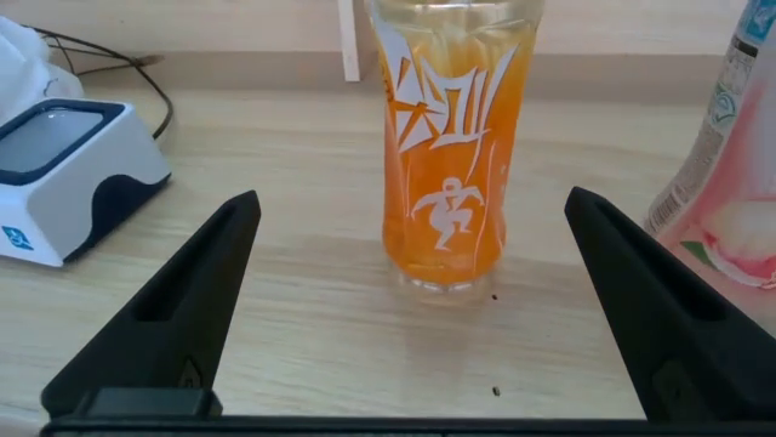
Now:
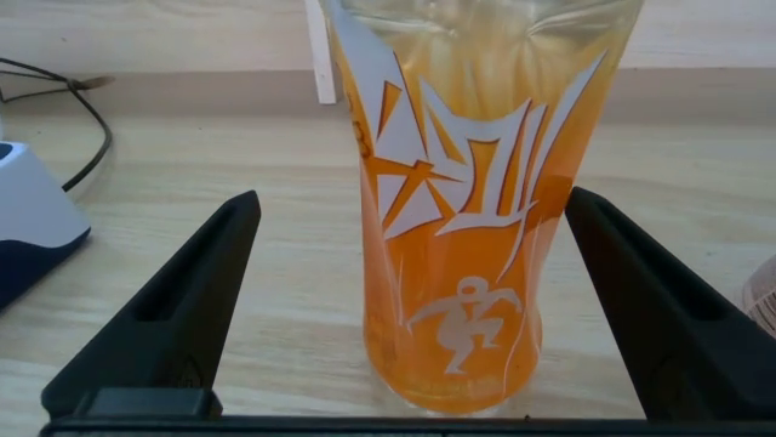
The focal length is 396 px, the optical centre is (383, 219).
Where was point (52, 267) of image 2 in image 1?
[148, 198]
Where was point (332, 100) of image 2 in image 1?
[357, 78]
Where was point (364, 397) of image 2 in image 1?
[383, 281]
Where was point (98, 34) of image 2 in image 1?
[153, 17]
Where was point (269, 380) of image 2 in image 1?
[313, 272]
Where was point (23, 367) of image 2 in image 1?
[139, 260]
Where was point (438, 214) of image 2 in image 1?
[430, 135]
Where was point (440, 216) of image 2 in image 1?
[431, 136]
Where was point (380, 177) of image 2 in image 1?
[397, 113]
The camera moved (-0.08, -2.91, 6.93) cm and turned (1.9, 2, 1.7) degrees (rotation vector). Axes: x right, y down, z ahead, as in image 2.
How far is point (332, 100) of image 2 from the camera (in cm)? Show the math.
Match in image 1: (357, 78)
Lens distortion: small
Without the rotation = (357, 78) rotated by (-1.9, -2, -1.7) degrees = (339, 93)
Disparity in x = 339 − 332 = 7 px, too small to triangulate
Estimated depth ≈ 40.3 cm
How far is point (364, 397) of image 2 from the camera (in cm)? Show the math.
Match in image 1: (383, 281)
Lens distortion: small
Without the rotation = (383, 281) rotated by (-1.9, -2, -1.7) degrees = (371, 295)
Disparity in y = 295 − 397 = -102 px
Pixels from centre = 295 − 219 = 76 px
Depth = (focal length × move down − pixels from centre × move ahead) / disparity = (396 × (-2.91) − 76 × 6.93) / (-102) = (-1152.36 − 526.68) / (-102) = -1679.04 / (-102) = 16.5 cm
